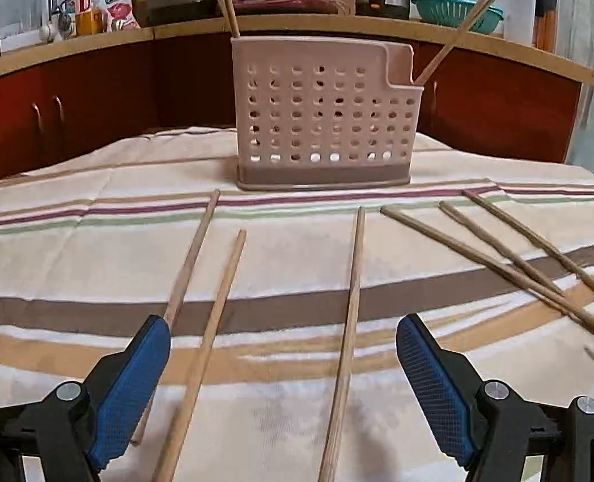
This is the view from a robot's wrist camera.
Prompt: does the spot at pixel (348, 320) sit further than 8.6 centimeters away from the lens
Response: yes

Prompt: By how much does the camera's distance to the spot at pixel (293, 255) exceed its distance to the spot at pixel (128, 373) (centimetres)?
Response: 17.5 centimeters

Prompt: Camera distance of the spot at pixel (248, 178) (centimetres)?
Response: 33.7 centimeters

